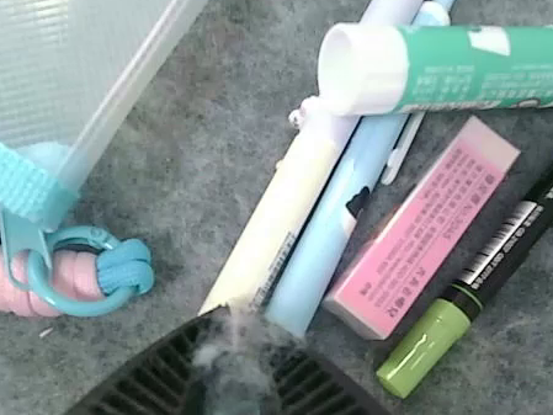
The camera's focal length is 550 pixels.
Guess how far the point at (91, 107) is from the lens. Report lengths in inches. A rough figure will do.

6 inches

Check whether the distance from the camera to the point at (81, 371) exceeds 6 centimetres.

Yes

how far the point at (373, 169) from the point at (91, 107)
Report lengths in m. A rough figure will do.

0.07 metres

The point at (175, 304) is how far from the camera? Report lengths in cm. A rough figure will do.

14 centimetres

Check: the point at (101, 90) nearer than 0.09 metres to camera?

No

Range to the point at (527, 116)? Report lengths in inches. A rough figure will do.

6 inches

